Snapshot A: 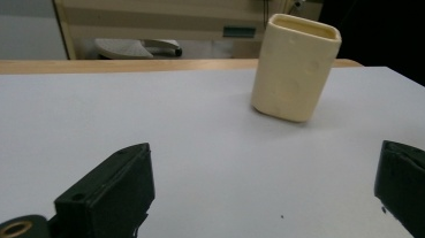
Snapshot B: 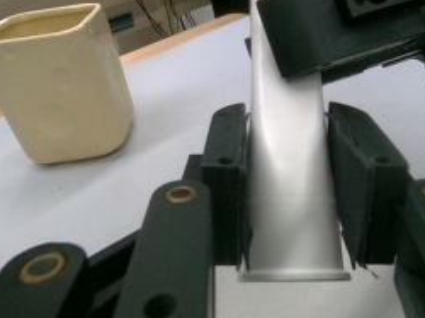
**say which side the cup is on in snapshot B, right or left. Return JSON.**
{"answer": "left"}

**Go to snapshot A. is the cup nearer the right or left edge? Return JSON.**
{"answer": "right"}

